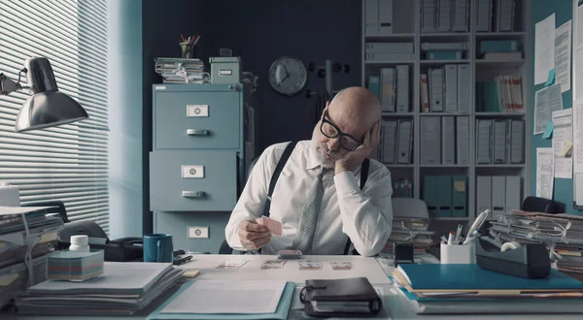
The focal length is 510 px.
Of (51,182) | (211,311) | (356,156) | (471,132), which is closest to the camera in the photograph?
(211,311)

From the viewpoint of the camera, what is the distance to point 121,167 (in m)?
3.07

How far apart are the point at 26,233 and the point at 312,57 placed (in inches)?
141

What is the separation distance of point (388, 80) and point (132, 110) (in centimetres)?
192

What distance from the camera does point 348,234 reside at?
1810 millimetres

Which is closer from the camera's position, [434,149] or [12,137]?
[12,137]

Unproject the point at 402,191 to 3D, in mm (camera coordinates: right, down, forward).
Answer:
(846, 240, 3854)

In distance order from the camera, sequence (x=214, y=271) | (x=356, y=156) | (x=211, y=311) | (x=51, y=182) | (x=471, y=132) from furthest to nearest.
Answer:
(x=471, y=132) > (x=51, y=182) > (x=356, y=156) > (x=214, y=271) > (x=211, y=311)

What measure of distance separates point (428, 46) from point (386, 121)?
0.65 meters

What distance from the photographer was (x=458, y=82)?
3.81 metres

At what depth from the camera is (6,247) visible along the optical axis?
3.31 feet

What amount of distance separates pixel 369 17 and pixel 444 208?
1563 mm

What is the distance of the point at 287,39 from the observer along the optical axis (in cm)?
444

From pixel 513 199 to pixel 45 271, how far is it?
11.3 ft

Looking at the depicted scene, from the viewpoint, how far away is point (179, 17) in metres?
3.79

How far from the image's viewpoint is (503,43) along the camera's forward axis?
376cm

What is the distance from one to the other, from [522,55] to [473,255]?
2905mm

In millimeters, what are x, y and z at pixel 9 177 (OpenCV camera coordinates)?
(-1186, 76, 2129)

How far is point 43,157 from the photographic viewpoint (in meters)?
2.44

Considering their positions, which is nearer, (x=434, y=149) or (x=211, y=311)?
(x=211, y=311)

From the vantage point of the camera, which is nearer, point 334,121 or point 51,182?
point 334,121

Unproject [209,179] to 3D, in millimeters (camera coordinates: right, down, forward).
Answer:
(-476, 115, 2938)

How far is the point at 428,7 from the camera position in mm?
3848
